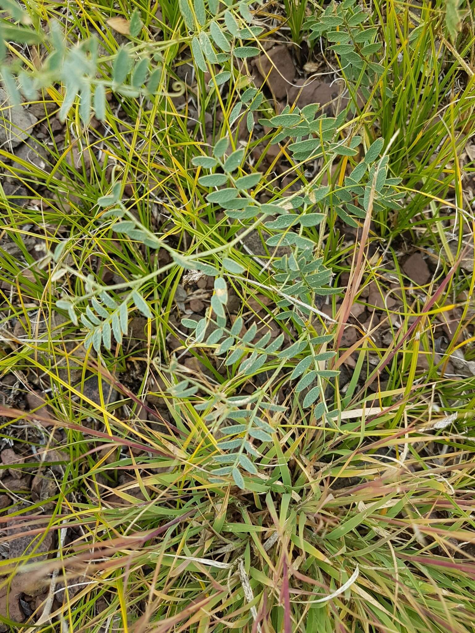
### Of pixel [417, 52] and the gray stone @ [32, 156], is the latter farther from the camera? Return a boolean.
True

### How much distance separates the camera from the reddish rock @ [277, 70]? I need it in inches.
About 19.0 inches

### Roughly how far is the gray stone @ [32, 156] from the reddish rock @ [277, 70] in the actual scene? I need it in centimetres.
About 22.5 centimetres

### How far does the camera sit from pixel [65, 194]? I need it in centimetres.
About 50.1 centimetres

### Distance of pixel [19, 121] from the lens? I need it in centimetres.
About 52.2 centimetres

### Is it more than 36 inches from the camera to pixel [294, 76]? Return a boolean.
False

